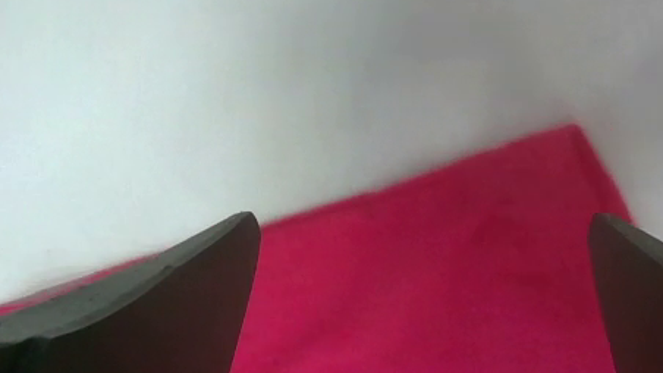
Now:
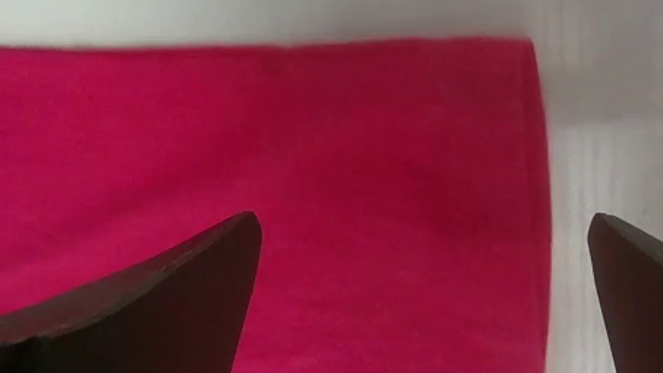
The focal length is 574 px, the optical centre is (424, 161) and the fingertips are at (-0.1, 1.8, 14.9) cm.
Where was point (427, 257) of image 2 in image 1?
[553, 352]
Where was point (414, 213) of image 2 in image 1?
[527, 311]
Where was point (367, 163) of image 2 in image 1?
[471, 274]
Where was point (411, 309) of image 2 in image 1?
out of view
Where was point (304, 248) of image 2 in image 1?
[443, 368]
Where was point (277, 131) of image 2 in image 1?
[389, 265]
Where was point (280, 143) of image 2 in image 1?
[394, 274]
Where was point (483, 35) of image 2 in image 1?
[534, 134]
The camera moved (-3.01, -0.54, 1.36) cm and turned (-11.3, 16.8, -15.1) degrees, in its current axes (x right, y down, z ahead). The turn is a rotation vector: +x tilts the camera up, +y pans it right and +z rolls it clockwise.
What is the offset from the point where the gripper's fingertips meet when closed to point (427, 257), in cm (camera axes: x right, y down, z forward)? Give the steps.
Match in image 1: (553, 352)
Lens distortion: small
Without the rotation = (553, 352) rotated by (11.3, -16.8, 15.1) degrees = (345, 235)
Parallax in x = 345 - 427 = -82 px
Pixels from centre = 345 - 424 = -79 px
Depth = (focal length * move right - pixels from centre * move ahead) / parallax = (574 * (-3.01) - (-79) * 1.36) / (-82) = (-1727.74 - (-107.44)) / (-82) = -1620.3 / (-82) = 19.8 cm
Right of the camera = (x - centre x) * depth / focal length = (427 - 424) * 19.8 / 574 = 0.1 cm
Down from the camera = (y - centre y) * depth / focal length = (257 - 161) * 19.8 / 574 = 3.3 cm
Offset = (right, down, depth) - fingertips = (0.1, 3.3, 19.8) - (-0.1, 1.8, 14.9) = (0.2, 1.5, 4.9) cm
If I closed now, would that point be between the fingertips? no
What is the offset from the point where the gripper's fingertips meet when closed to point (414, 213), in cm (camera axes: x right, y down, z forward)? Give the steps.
Match in image 1: (527, 311)
Lens distortion: small
Without the rotation = (527, 311) rotated by (11.3, -16.8, 15.1) degrees = (332, 194)
Parallax in x = 332 - 414 = -82 px
Pixels from centre = 332 - 424 = -92 px
Depth = (focal length * move right - pixels from centre * move ahead) / parallax = (574 * (-3.01) - (-92) * 1.36) / (-82) = (-1727.74 - (-125.12)) / (-82) = -1602.62 / (-82) = 19.5 cm
Right of the camera = (x - centre x) * depth / focal length = (414 - 424) * 19.5 / 574 = -0.3 cm
Down from the camera = (y - centre y) * depth / focal length = (213 - 161) * 19.5 / 574 = 1.8 cm
Offset = (right, down, depth) - fingertips = (-0.3, 1.8, 19.5) - (-0.1, 1.8, 14.9) = (-0.2, 0.0, 4.6) cm
If I closed now, would that point be between the fingertips? no
